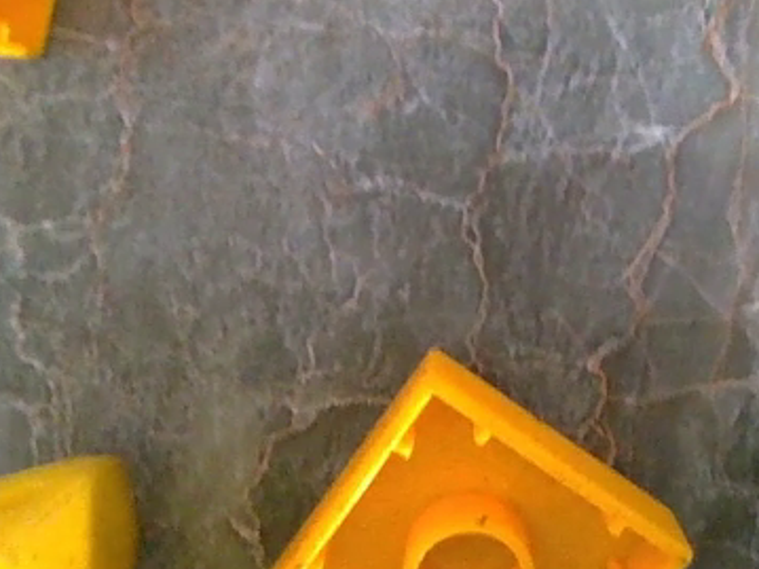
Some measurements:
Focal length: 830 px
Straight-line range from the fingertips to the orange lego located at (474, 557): 0.3 in.
